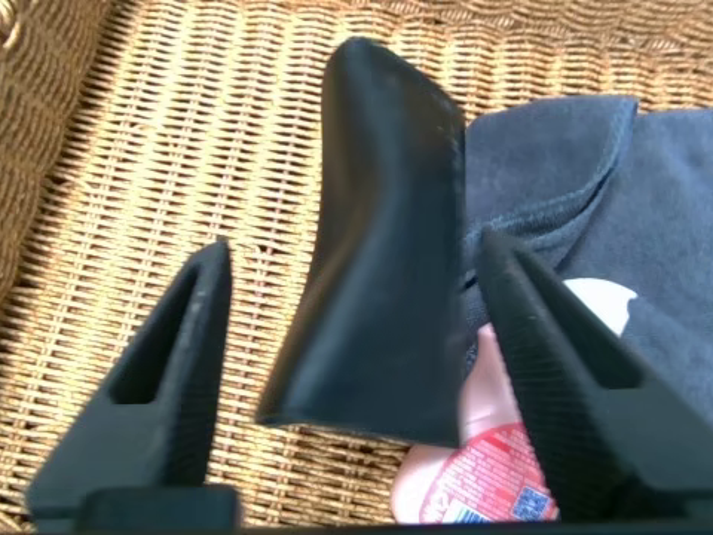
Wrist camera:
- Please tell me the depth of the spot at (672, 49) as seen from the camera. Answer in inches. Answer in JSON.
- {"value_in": 10.6}
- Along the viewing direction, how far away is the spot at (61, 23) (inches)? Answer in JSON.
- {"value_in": 8.5}
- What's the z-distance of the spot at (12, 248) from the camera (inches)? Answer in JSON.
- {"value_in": 8.2}
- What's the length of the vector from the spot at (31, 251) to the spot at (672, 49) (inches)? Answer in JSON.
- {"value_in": 13.6}
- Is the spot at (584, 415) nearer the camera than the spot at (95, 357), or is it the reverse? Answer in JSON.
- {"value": "spot at (584, 415)"}
